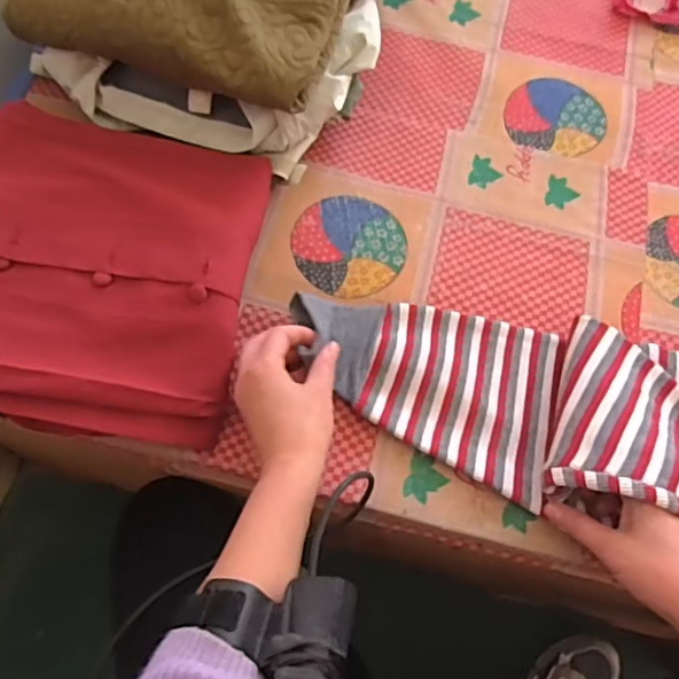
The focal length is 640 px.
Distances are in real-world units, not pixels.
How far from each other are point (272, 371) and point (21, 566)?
0.791 meters

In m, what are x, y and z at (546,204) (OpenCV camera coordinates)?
(0.216, -0.141, 0.654)

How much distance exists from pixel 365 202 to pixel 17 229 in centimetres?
32.0

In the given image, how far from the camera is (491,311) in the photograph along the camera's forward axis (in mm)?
601

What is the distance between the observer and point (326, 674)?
354 millimetres

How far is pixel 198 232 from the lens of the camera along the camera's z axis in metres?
0.544

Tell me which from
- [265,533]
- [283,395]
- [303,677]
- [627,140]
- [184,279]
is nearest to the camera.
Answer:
[303,677]

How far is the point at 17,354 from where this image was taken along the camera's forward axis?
0.502 meters

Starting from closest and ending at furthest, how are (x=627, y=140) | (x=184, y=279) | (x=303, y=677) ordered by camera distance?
(x=303, y=677) → (x=184, y=279) → (x=627, y=140)

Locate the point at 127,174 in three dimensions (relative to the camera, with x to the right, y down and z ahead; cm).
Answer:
(-19.1, -14.9, 57.0)

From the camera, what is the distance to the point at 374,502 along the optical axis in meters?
0.527

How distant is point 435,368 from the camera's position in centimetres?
56.2

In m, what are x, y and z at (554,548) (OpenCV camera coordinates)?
(0.171, 0.165, 0.513)

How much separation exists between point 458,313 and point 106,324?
1.003ft

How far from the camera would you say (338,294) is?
59.8cm

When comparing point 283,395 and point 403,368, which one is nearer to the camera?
point 283,395

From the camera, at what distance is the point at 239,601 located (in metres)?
0.370

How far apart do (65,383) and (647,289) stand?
53.3 cm

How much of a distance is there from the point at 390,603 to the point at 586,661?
0.296 metres

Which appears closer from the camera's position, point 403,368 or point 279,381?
point 279,381

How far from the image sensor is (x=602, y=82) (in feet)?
2.370

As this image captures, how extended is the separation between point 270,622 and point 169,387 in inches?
8.28

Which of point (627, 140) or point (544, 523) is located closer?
point (544, 523)
